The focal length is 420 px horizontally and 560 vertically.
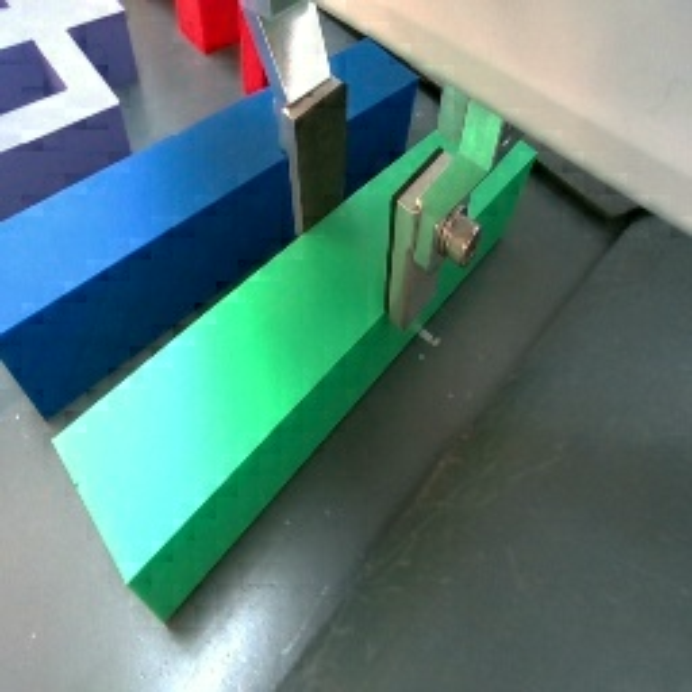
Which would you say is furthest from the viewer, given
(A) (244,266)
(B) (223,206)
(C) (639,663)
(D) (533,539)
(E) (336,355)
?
(A) (244,266)

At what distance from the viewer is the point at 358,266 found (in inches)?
5.99

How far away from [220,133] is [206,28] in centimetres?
12.9

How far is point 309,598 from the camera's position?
5.29 inches

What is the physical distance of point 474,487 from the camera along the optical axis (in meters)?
0.133

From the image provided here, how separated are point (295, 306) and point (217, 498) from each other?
0.171ft

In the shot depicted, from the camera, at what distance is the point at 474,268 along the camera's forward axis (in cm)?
20.8

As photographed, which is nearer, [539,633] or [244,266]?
[539,633]

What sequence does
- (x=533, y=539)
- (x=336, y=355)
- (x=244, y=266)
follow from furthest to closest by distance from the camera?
(x=244, y=266) > (x=336, y=355) > (x=533, y=539)

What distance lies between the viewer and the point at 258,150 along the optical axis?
0.573 ft

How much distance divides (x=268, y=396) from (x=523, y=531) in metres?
0.076

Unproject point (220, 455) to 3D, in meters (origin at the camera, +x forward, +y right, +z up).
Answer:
(0.117, -0.033, -0.023)

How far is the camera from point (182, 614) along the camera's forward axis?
0.129 metres

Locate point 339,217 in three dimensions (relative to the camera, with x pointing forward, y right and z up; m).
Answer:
(0.162, 0.000, 0.037)

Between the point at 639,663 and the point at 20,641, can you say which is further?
the point at 20,641

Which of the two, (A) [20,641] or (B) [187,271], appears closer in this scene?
(A) [20,641]

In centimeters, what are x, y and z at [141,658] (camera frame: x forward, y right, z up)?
(12.3, -5.8, -6.9)

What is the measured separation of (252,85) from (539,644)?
248 mm

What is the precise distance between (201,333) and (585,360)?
13.6cm

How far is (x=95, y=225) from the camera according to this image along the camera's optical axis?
0.148 metres

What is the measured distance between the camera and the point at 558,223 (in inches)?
9.03

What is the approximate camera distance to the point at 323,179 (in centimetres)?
15.6
